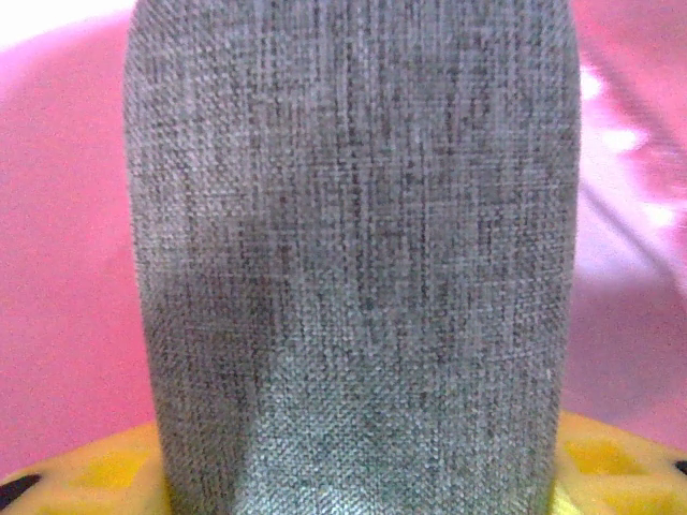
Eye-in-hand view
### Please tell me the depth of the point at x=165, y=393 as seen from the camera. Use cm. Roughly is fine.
6 cm

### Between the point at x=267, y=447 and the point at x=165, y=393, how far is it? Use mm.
17 mm

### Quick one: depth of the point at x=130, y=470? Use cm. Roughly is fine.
7 cm

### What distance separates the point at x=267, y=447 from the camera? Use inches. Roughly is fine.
2 in

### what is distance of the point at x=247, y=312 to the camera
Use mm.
57 mm

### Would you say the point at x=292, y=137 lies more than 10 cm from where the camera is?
No

